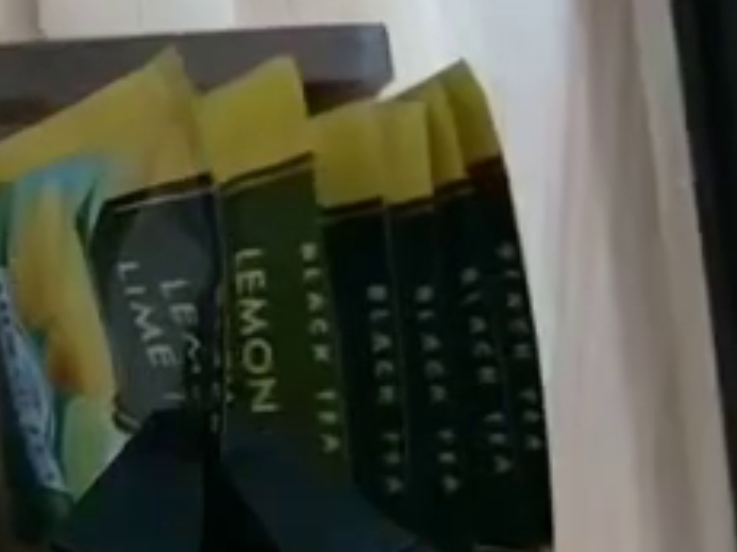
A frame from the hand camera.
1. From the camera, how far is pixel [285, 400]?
0.121m
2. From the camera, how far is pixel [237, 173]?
0.124m
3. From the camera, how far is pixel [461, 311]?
0.122m
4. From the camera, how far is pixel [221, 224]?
0.123m
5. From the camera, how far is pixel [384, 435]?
0.121m
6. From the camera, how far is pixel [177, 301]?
0.122m
